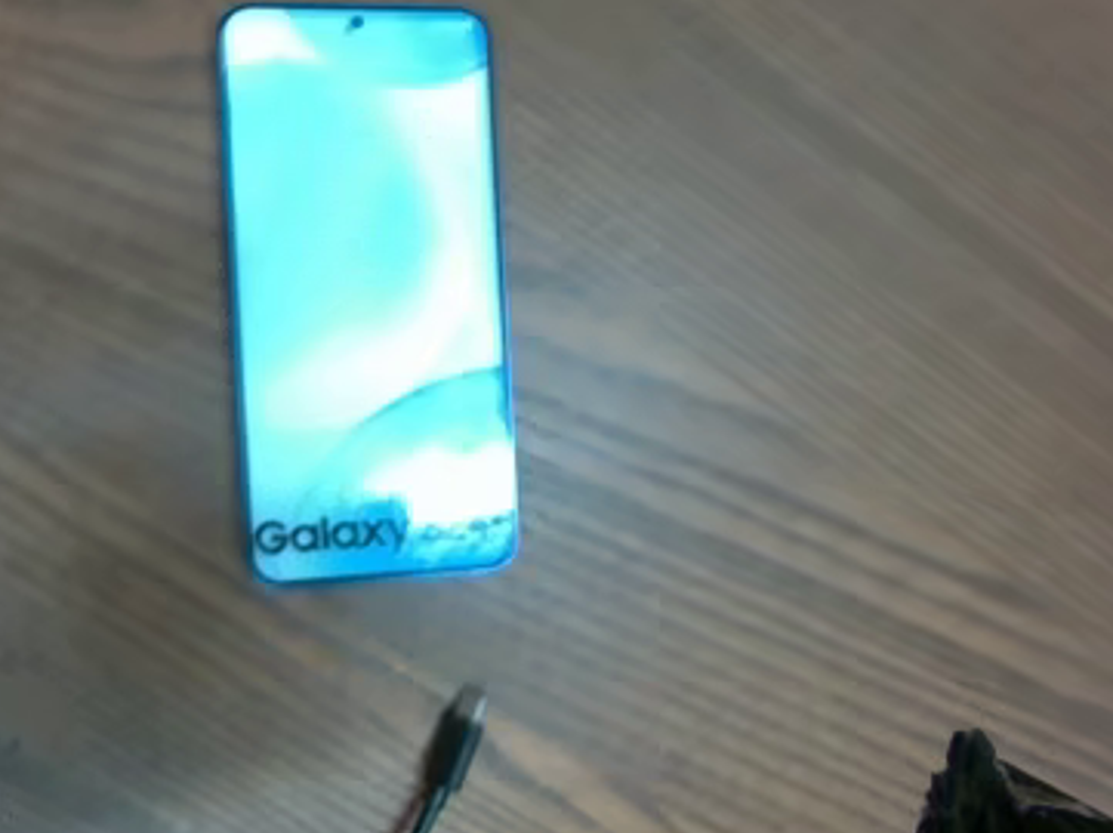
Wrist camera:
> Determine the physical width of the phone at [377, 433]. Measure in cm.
7.4cm
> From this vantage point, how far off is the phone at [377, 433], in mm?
279mm
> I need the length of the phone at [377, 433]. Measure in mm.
157mm
